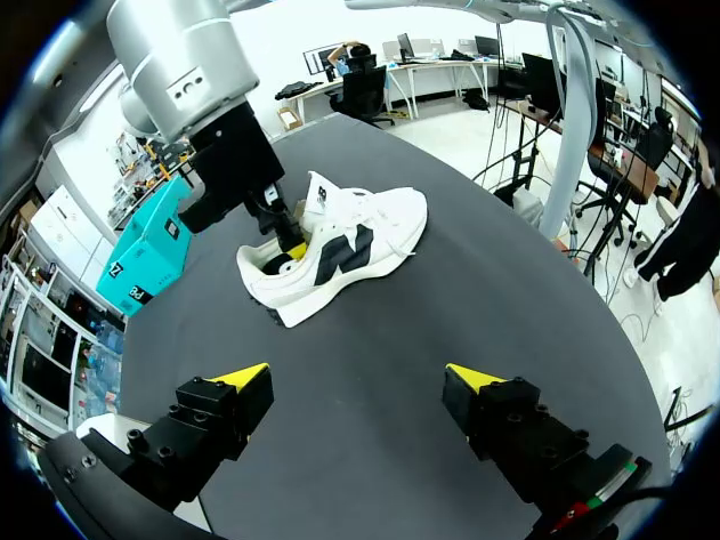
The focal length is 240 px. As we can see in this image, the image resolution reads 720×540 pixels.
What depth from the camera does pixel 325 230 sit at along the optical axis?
0.279 metres

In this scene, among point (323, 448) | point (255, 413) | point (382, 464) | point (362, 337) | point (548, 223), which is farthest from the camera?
point (548, 223)

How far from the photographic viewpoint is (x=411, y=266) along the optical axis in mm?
336

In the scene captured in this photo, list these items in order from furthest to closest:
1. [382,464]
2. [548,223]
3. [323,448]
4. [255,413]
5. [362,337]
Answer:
[548,223] > [362,337] > [323,448] > [382,464] > [255,413]

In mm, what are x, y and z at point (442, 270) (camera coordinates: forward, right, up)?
(320, 114, 0)

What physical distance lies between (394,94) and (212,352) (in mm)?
3768

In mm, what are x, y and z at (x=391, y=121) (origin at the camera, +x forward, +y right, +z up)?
(2579, 398, 1851)

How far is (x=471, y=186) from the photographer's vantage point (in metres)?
0.412

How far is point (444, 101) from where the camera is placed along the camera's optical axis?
2989 mm

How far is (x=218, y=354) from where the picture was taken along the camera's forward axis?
325 mm

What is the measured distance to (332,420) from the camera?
235mm

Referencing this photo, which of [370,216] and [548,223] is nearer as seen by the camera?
[370,216]

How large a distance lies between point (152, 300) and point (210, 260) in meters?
0.244

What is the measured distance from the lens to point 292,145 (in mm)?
796

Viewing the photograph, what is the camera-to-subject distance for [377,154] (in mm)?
571

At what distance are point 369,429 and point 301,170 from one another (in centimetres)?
62.8

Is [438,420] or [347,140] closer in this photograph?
[438,420]

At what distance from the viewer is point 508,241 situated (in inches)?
12.58

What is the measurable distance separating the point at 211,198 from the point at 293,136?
87.7 centimetres

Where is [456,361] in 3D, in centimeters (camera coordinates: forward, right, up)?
(24.3, 11.0, -10.2)

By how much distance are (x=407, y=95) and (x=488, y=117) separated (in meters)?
1.211

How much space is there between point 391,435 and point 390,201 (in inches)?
11.98
